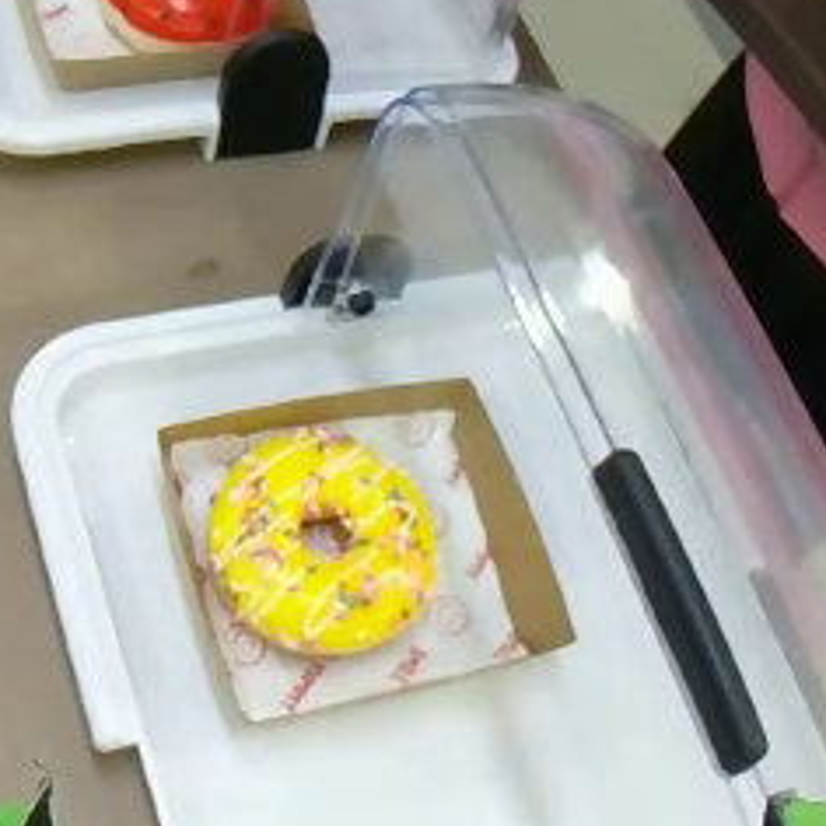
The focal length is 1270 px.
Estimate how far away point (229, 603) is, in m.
0.486
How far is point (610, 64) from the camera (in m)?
2.125
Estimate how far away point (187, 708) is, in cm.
47.9
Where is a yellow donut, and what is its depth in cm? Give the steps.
Location: (323, 530)
Edges: (211, 542), (435, 542)
Span in pixels = 435 − 211 = 224 px
Physical span ≈ 9.0 cm
Depth = focal length × physical span ÷ span in pixels = 1270 × 9.0 ÷ 224 = 51.0 cm
